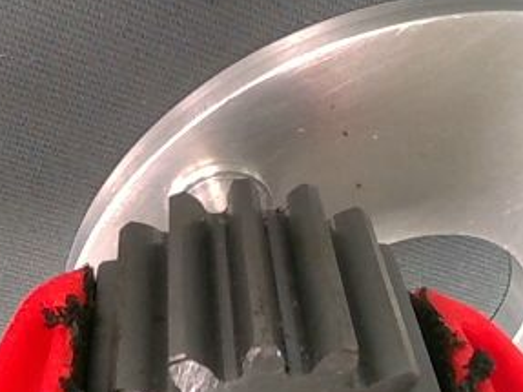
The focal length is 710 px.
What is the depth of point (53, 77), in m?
0.109
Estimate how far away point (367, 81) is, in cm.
10.8
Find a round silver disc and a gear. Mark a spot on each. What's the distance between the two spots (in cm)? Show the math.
Round silver disc: pixel (512, 121), depth: about 11.5 cm
Gear: pixel (266, 385), depth: about 7.4 cm
Gap in the image plane: about 5.3 cm
Depth gap = 11.5 - 7.4 = 4.1 cm
Distance = sqrt(gap in the image plane^2 + depth gap^2) = sqrt(5.3^2 + 4.1^2) = 6.7 cm
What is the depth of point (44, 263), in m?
0.128
